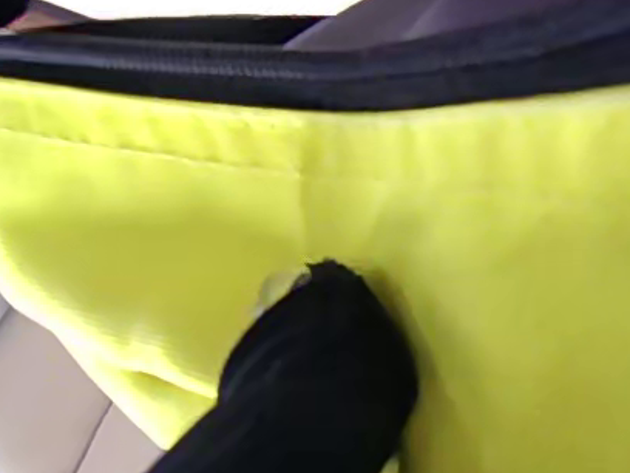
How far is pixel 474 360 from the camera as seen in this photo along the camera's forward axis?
0.322 feet

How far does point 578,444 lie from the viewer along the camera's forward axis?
0.090m

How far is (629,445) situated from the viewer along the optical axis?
0.282ft

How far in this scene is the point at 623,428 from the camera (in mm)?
86

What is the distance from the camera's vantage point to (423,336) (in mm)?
103

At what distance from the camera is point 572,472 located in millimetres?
91
